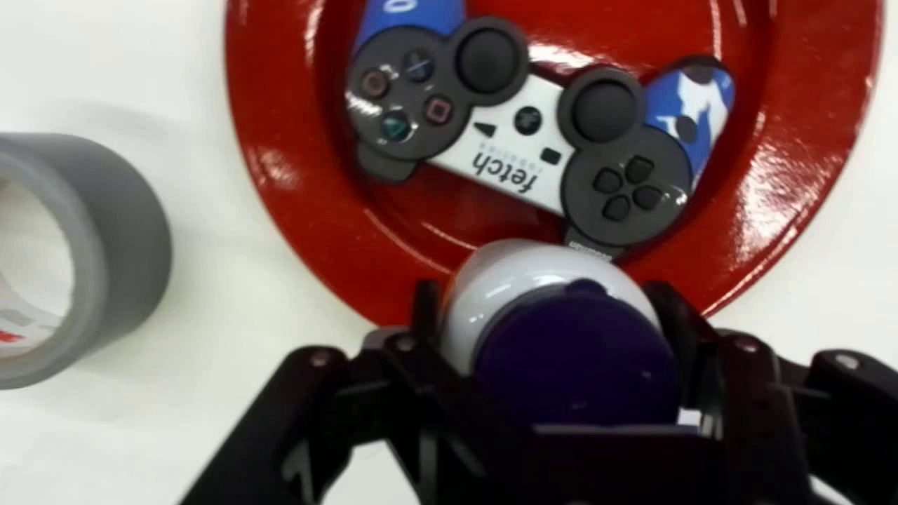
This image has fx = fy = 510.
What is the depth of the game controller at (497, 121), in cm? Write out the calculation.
True size ≈ 14.1 cm
Edges: (347, 87), (704, 168)
Size in the image = √((704 − 347)² + (168 − 87)²) = 366 px
Depth = focal length × true size ÷ size in the image = 510 × 14.1 ÷ 366 = 19.6 cm
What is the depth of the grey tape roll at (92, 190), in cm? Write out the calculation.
True size ≈ 9.5 cm
Edges: (85, 139), (85, 352)
Size in the image = 352 − 139 = 213 px
Depth = focal length × true size ÷ size in the image = 510 × 9.5 ÷ 213 = 22.7 cm
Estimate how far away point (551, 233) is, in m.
0.236
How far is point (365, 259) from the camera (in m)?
0.226
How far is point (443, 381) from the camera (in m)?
0.099
